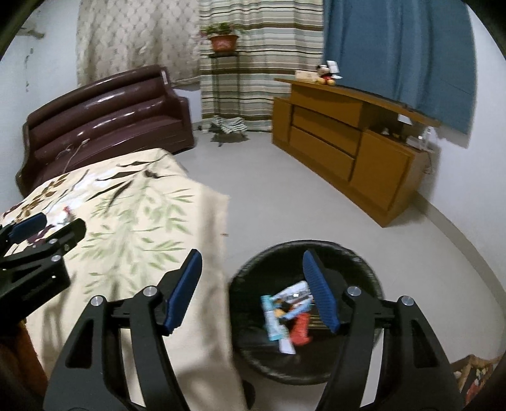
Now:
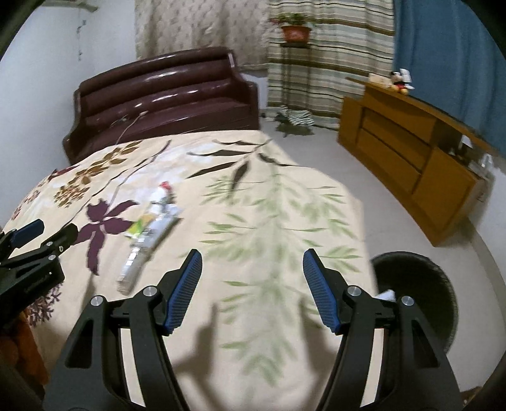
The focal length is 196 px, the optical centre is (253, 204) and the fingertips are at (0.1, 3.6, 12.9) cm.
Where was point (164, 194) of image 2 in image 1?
[65, 216]
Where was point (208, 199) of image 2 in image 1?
[93, 216]
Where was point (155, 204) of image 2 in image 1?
[60, 224]
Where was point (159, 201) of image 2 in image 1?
[62, 222]
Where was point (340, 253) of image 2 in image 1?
[165, 246]
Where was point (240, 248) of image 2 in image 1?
[101, 249]
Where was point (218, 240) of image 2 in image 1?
[91, 245]
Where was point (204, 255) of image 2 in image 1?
[82, 257]
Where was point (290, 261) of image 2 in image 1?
[127, 255]
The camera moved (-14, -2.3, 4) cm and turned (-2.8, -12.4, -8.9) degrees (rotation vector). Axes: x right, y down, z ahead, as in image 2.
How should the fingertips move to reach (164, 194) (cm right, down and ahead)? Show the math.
Same point in image 1: (65, 216)
Lens distortion: too large to triangulate
Depth ≈ 21.9 cm
Right of the camera ≈ -10.6 cm
Down from the camera ≈ -1.2 cm
From the fingertips = (right, down, depth) − fingertips = (-10.6, -1.2, 21.9) − (0.1, 3.6, 12.9) = (-10.7, -4.8, 9.0) cm
Would closing now pinch that exact spot? no
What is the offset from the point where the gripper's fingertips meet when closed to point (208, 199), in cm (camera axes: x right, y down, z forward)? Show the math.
Same point in image 1: (93, 216)
Lens distortion: too large to triangulate
Depth ≈ 23.9 cm
Right of the camera = (x − centre x) × depth ÷ focal length = (208 − 253) × 23.9 ÷ 196 = -5.5 cm
Down from the camera = (y − centre y) × depth ÷ focal length = (199 − 204) × 23.9 ÷ 196 = -0.6 cm
From the fingertips = (right, down, depth) − fingertips = (-5.5, -0.6, 23.9) − (0.1, 3.6, 12.9) = (-5.6, -4.2, 11.0) cm
Would closing now pinch that exact spot? no
